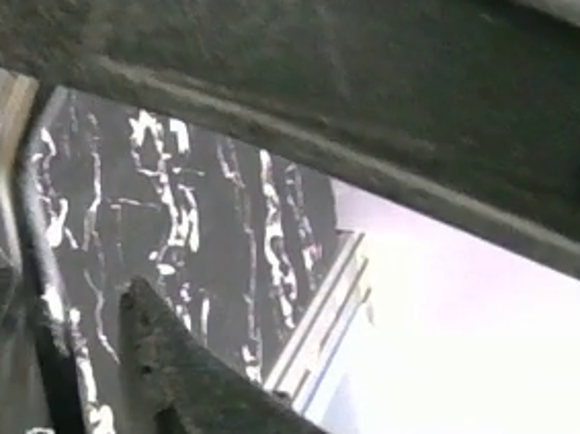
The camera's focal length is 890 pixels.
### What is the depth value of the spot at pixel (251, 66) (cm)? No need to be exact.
The depth is 9 cm.

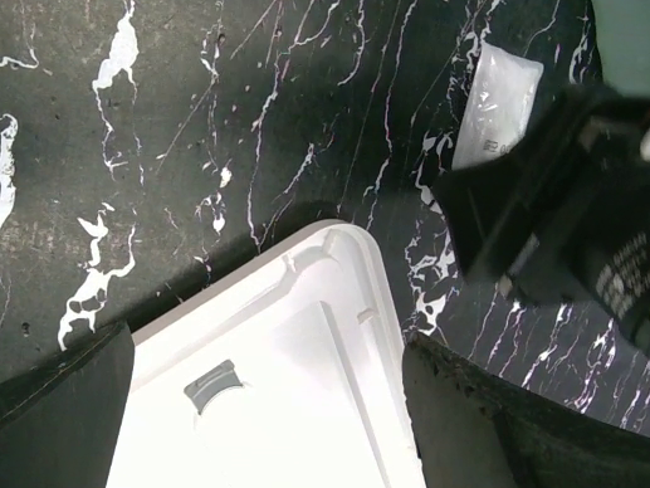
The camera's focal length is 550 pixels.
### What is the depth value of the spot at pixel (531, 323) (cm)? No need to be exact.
The depth is 44 cm.

